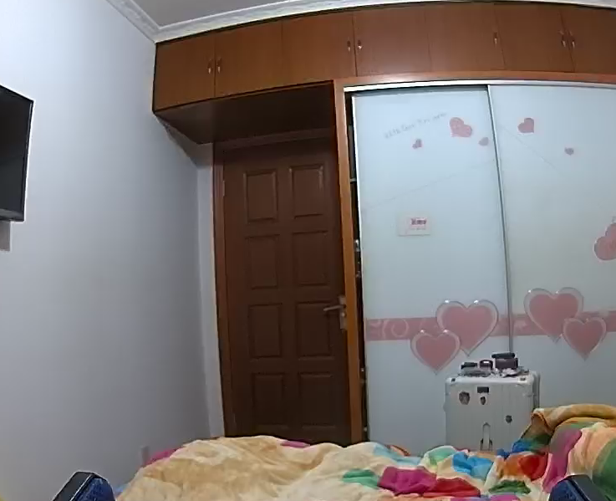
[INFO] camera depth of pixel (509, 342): 2.22 m
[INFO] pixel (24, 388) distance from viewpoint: 1.58 m
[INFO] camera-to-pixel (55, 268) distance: 1.85 m
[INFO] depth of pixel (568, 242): 2.20 m
